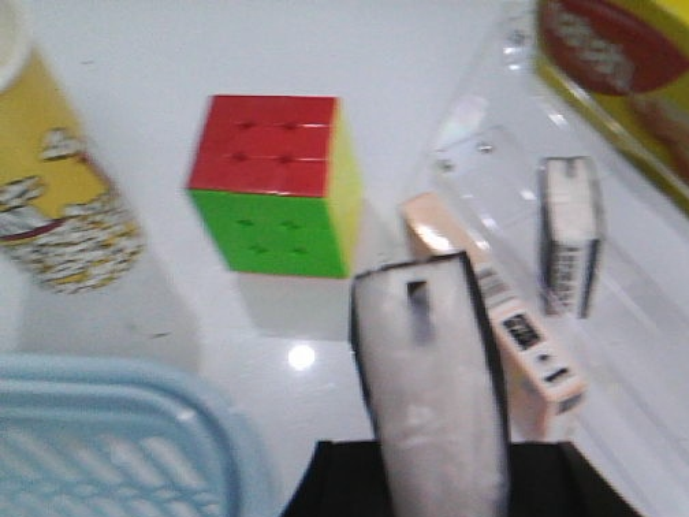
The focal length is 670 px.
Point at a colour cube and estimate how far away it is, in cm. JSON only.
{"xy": [275, 183], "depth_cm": 41.3}
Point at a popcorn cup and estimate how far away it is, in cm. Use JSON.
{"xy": [69, 229], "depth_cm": 43.1}
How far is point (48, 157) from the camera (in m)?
0.389
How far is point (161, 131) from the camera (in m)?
0.565
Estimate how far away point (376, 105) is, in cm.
57.6
